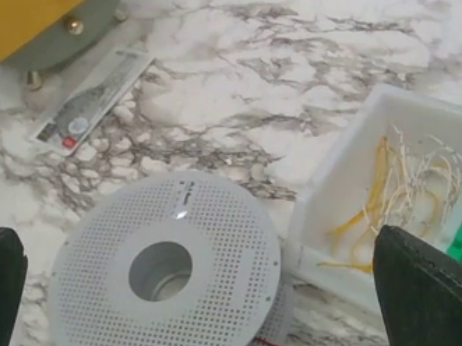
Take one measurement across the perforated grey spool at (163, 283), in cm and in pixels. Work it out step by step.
Real span ≈ 19.5 cm
Edge pixels: (56, 342), (271, 224)
Span in the image = √((271 - 56)² + (342 - 224)²) = 245 px
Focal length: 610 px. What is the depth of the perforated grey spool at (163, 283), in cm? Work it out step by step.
Distance from the camera = focal length · real span / span in the image = 610 · 19.5 / 245 = 48.6 cm
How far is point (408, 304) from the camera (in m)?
0.121
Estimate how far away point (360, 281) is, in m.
0.474
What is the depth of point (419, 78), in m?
0.636
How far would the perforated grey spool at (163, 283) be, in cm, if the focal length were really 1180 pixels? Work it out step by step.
Distance from the camera = focal length · real span / span in the image = 1180 · 19.5 / 245 = 93.9 cm
